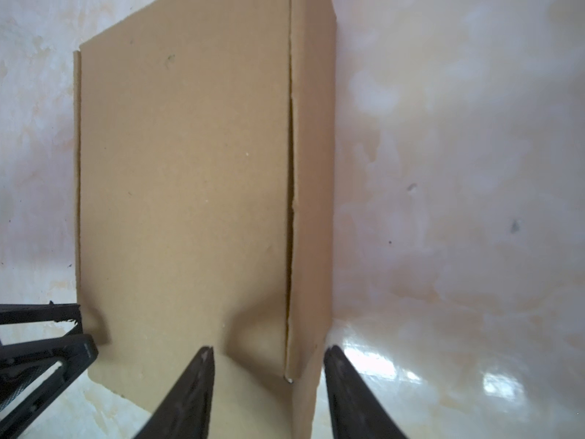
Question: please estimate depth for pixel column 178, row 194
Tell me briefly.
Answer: The depth is 10.9 cm.

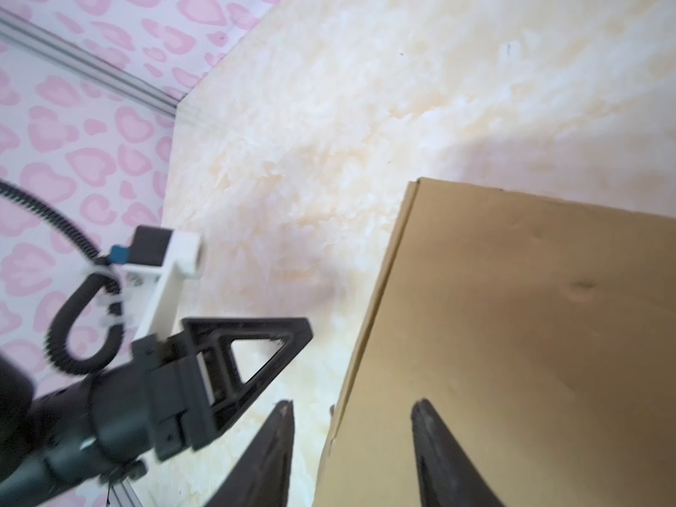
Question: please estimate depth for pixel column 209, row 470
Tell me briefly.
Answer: The depth is 35.6 cm.

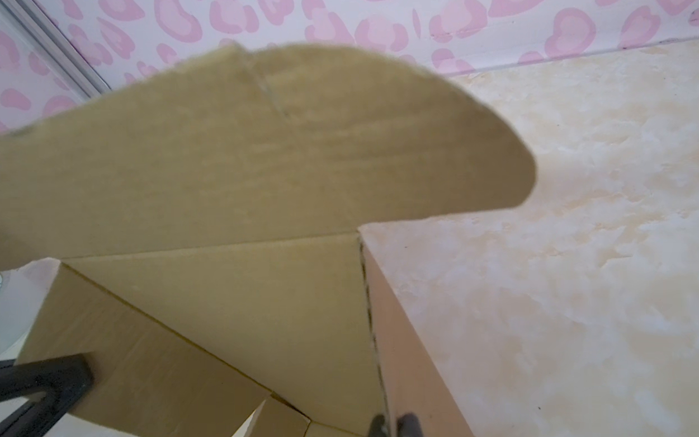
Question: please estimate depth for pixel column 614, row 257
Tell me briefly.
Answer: The depth is 27.7 cm.

